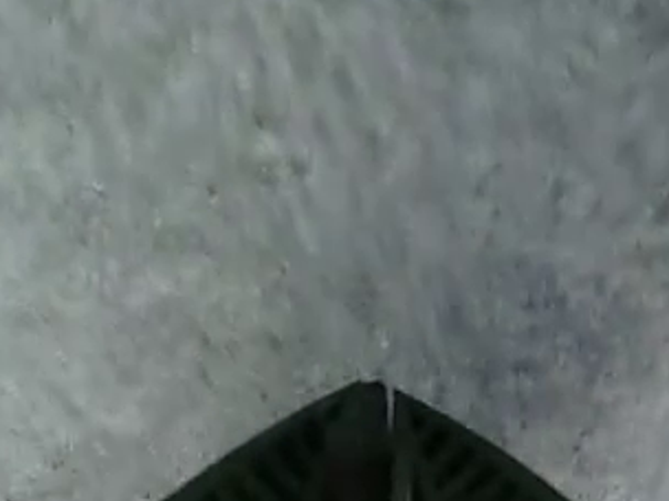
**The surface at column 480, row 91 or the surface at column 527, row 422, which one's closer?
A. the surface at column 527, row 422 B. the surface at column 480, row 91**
B.

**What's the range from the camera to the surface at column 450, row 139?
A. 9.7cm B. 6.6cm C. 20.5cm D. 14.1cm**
C.

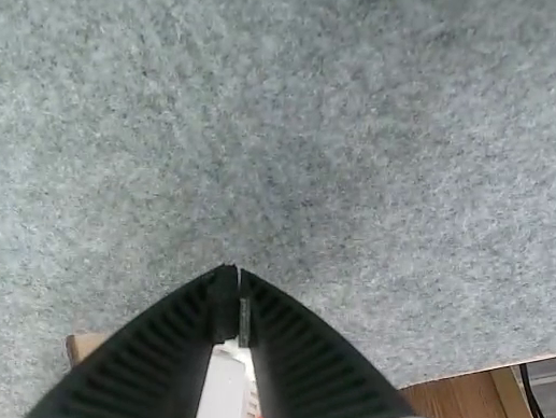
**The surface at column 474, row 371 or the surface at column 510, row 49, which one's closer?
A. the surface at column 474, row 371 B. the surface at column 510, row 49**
B.

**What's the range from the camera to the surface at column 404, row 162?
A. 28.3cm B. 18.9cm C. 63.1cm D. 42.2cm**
B.

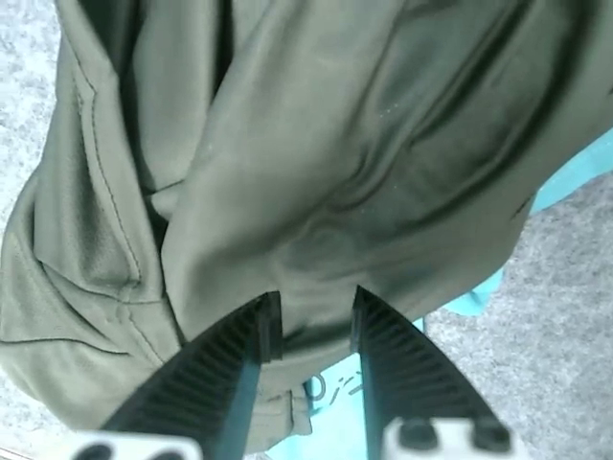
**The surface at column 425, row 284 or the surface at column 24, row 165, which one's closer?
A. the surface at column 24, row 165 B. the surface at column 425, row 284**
B.

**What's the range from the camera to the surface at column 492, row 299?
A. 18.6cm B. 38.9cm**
A.

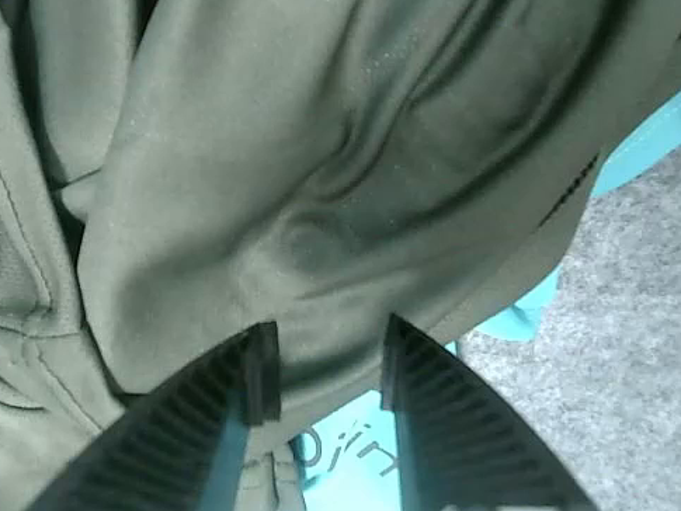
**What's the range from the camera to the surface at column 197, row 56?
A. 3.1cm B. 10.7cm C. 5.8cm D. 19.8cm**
B.

